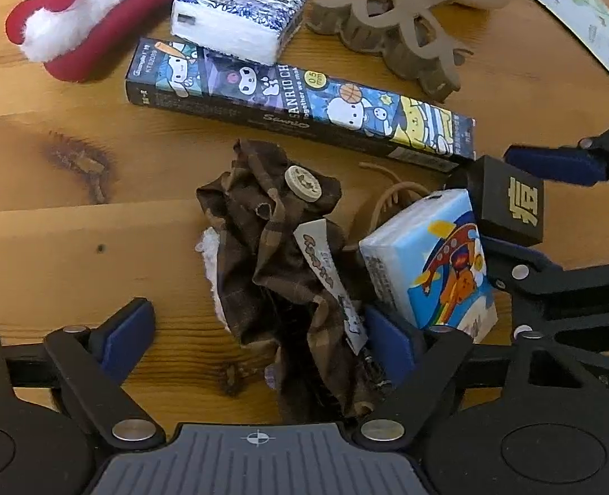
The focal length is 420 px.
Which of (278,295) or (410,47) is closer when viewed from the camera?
(278,295)

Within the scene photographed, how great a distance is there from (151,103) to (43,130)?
0.055m

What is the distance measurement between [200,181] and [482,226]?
12.5 centimetres

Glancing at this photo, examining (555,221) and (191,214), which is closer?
(191,214)

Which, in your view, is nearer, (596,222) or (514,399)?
(514,399)

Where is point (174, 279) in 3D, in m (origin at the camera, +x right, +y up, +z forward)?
(-0.053, -0.014, 0.166)

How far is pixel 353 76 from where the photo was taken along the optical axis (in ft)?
0.676

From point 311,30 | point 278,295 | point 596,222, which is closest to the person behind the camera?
point 278,295

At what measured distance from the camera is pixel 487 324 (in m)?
0.172

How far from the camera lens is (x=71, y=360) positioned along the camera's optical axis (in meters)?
0.079

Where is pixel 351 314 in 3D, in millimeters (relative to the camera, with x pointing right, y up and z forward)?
(15, -21, 130)

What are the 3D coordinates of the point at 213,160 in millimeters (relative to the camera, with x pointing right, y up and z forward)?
(-40, 38, 179)

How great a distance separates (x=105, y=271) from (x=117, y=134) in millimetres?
62

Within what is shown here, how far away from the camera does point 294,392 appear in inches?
5.22

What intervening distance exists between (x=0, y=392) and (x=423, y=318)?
0.425 feet

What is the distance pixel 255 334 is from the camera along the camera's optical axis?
5.03 inches

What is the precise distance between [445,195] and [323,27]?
10.9 centimetres

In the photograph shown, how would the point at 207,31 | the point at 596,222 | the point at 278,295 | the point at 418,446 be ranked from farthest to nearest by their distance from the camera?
1. the point at 596,222
2. the point at 207,31
3. the point at 278,295
4. the point at 418,446

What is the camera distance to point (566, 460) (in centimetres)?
5.2

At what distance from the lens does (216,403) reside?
161mm

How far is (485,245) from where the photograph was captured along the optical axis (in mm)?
170

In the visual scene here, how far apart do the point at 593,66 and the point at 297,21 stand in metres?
0.278

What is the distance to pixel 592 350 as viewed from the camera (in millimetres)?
118
